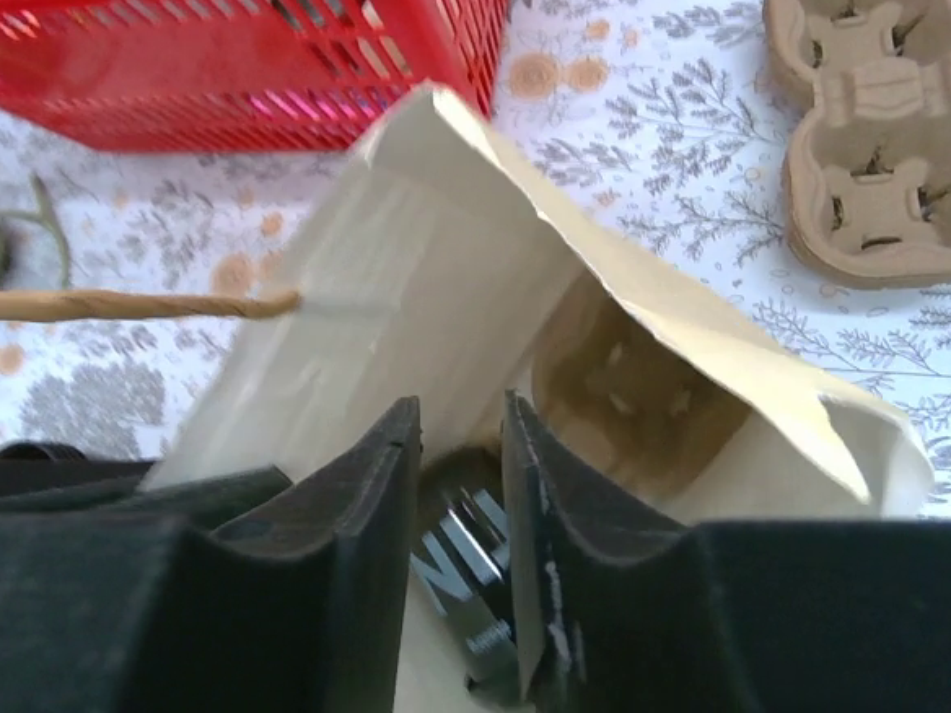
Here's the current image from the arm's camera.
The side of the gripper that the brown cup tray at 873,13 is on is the right.
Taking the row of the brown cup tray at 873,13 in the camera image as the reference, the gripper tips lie below it.
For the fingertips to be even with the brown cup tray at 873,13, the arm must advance 12.8 in.
